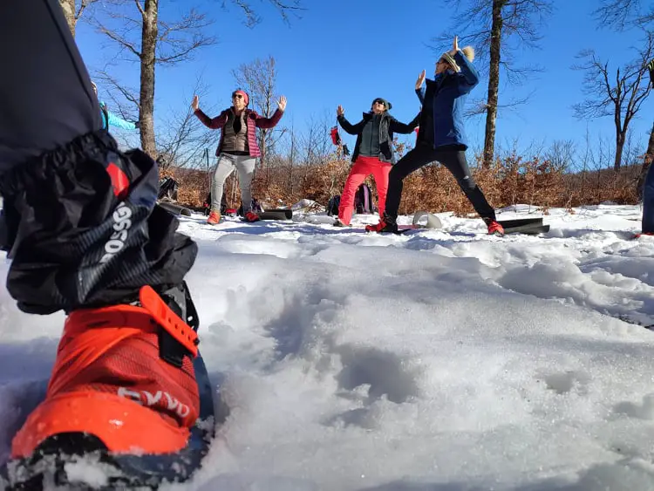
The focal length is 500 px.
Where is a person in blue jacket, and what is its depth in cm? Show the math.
Position in the image: (440, 137)
Edge pixels: (395, 231), (456, 37)
Apparent size = sqrt((456 - 395)^2 + (231 - 37)^2) = 203 px
Physical size: about 187.7 cm
Distance from the camera = focal length * physical size / apparent size = 500 * 187.7 / 203 = 462.3 cm
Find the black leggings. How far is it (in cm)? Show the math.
Position in the image: (448, 162)
Edge pixels: (391, 169), (479, 187)
Apparent size = sqrt((479 - 391)^2 + (187 - 169)^2) = 90 px
Physical size: about 84.0 cm
Distance from the camera = focal length * physical size / apparent size = 500 * 84.0 / 90 = 466.7 cm
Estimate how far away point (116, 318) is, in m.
1.566
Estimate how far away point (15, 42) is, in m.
1.512
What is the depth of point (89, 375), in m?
1.464
